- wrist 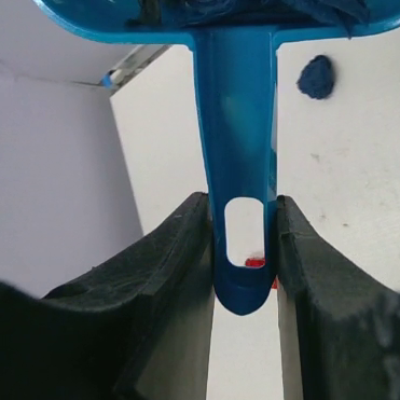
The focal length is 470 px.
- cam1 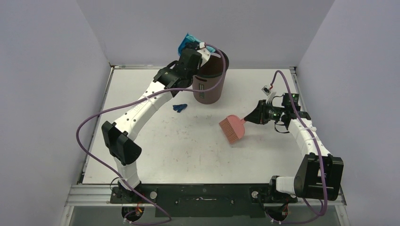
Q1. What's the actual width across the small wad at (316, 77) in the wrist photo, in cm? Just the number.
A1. 3.7

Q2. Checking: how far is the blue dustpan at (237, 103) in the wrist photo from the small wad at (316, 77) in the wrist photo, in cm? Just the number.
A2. 36.8

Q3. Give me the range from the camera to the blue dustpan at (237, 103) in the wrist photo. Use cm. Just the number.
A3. 11.8

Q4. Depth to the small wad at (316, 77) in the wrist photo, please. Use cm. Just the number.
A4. 47.5

